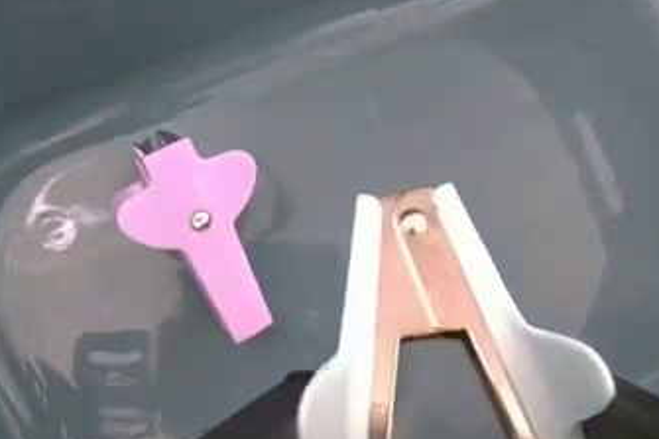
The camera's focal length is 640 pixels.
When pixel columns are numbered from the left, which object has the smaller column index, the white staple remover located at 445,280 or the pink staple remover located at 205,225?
The pink staple remover

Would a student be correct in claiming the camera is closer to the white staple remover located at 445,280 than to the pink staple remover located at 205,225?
Yes

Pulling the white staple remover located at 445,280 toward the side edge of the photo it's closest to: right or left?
Right

